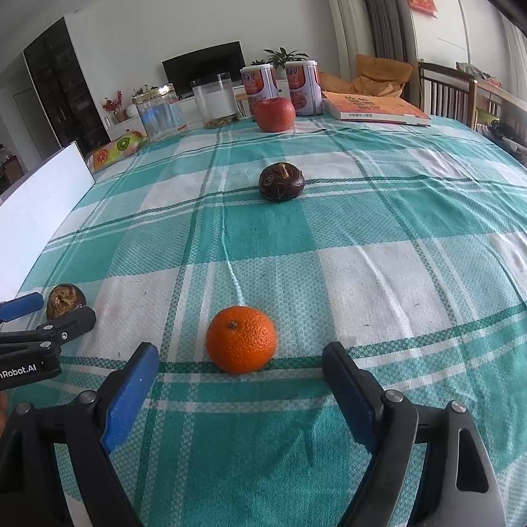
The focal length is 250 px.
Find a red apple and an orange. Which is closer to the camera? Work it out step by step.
Red apple: at (275, 114), depth ≈ 32.9 cm
Orange: at (241, 339), depth ≈ 11.3 cm
Depths: 11.3 < 32.9
Closer to the camera: orange
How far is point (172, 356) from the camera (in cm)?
13.7
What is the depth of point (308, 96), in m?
0.378
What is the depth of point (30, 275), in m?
0.248
